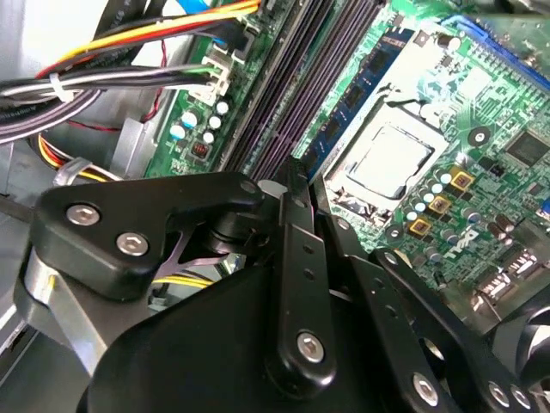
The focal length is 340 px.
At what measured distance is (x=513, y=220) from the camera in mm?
216

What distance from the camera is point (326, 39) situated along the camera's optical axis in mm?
159

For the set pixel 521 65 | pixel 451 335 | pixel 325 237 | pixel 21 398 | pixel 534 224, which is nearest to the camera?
pixel 451 335

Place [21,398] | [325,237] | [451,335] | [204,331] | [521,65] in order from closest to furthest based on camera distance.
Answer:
[204,331] < [451,335] < [325,237] < [521,65] < [21,398]

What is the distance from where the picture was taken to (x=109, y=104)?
19.4 cm

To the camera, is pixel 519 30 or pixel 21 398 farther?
pixel 21 398

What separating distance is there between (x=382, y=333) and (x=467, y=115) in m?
0.151

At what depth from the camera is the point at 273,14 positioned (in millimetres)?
156

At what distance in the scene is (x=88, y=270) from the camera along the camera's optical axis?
0.225 feet

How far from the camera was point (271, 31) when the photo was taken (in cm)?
15.9

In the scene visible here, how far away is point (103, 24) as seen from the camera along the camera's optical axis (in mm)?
115

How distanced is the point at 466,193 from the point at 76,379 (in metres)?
0.263

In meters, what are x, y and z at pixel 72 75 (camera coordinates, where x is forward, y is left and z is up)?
(0.119, 0.071, 0.045)

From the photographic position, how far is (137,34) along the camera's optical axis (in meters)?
0.115

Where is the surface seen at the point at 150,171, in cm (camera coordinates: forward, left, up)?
(20.0, 7.2, 1.9)

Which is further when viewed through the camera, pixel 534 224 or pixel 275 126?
pixel 534 224

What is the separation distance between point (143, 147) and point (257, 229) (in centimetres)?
11.8

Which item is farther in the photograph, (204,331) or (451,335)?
(451,335)

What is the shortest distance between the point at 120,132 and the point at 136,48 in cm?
8.6

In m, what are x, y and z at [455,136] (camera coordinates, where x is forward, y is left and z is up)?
(0.187, -0.101, 0.037)

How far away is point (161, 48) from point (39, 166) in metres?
0.088

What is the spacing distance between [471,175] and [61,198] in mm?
201

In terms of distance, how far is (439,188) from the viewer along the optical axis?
0.195 meters
